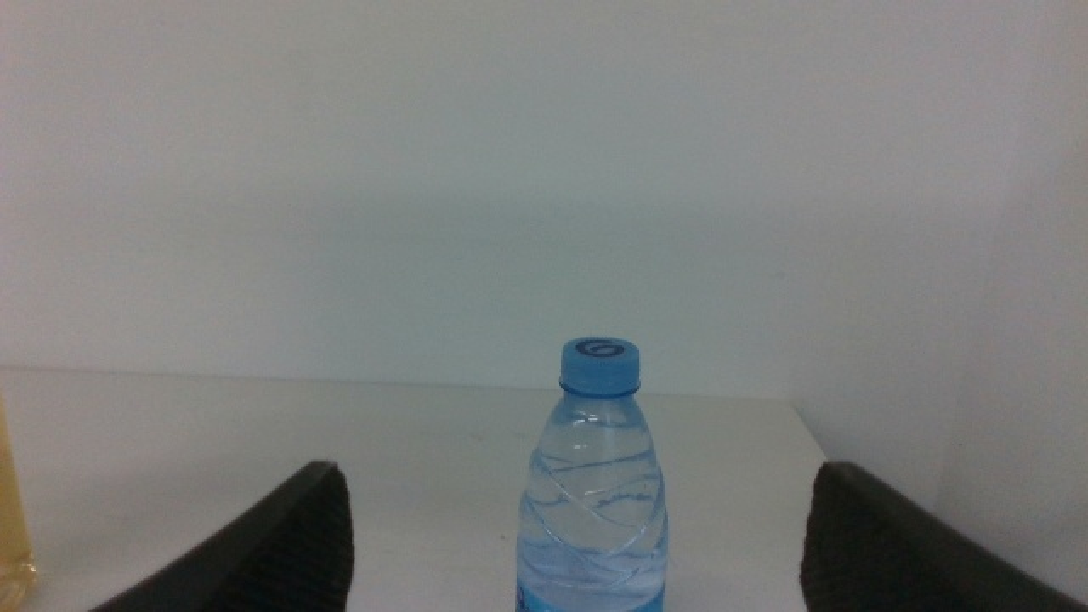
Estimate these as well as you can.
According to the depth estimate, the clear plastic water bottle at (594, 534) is 30.0 centimeters from the camera.
